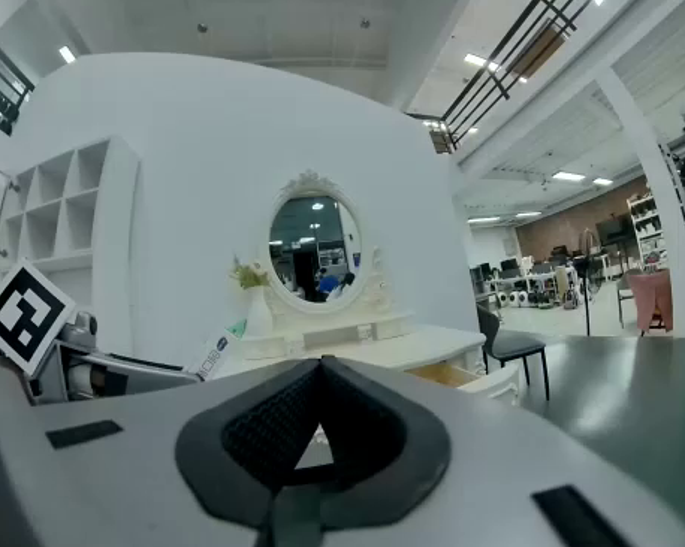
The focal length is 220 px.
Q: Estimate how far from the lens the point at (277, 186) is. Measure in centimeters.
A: 104.7 cm
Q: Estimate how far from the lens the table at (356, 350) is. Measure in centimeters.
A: 84.9 cm
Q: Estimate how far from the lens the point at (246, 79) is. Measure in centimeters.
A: 109.1 cm
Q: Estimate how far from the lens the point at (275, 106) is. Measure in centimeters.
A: 110.4 cm
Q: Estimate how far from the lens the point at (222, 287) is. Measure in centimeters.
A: 96.3 cm
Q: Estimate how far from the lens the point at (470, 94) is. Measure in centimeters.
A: 270.9 cm
